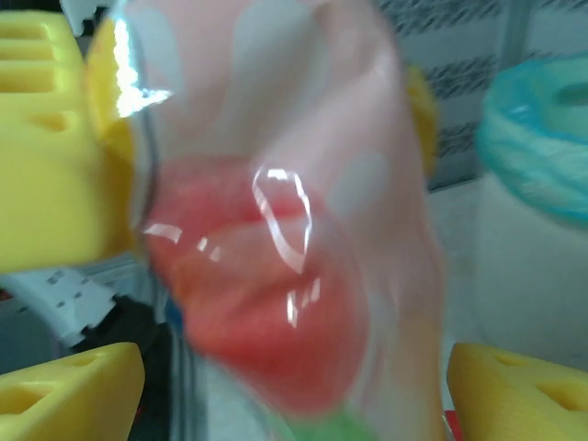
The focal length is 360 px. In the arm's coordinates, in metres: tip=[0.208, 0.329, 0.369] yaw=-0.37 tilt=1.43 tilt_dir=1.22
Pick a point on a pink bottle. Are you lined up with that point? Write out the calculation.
Pink bottle: at (276, 276)
Where the gripper would land if it went straight down: (296, 360)
Error right in the image ≈ 0.004 m
Error up in the image ≈ -0.018 m (measured parallel to the ground, though from here the point appears above the landing spot)
Image right, in the arm's axes = (cos(yaw), sin(yaw)) = (cos(-0.37), sin(-0.37)) = (0.932, -0.362)
Image up, in the arm's axes = (-sin(yaw), cos(yaw)) = (0.362, 0.932)
Move = error right × image right + error up × image up = 0.004 × (0.932, -0.362) + (-0.018) × (0.362, 0.932) = (-0.003, -0.018) m
New position = tip + move = (0.208, 0.329) + (-0.003, -0.018) = (0.205, 0.311) m
Length of the move = √((-0.003)² + (-0.018)²) = 0.018 m
Lined up (within 0.02 m)? 0.018 < 0.02, so yes
